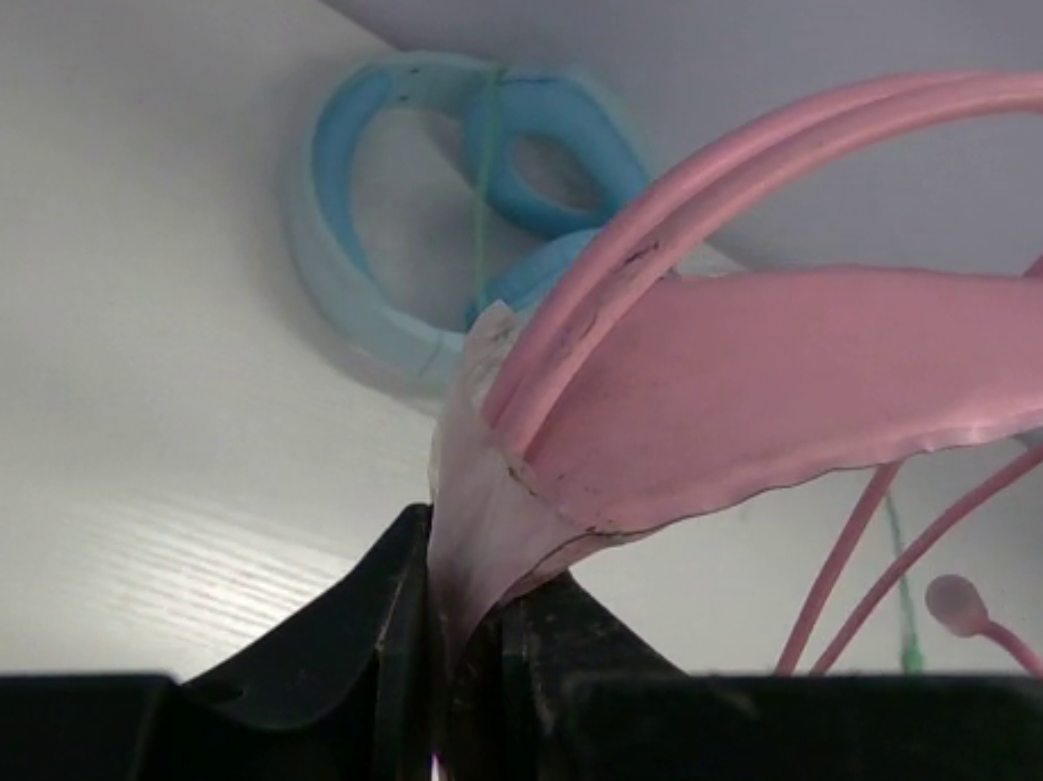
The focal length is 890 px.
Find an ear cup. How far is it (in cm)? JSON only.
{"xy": [562, 110], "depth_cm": 45.9}
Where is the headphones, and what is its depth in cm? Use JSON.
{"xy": [503, 107], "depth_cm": 46.7}
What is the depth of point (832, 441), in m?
0.107
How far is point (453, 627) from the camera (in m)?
0.109
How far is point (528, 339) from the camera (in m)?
0.119
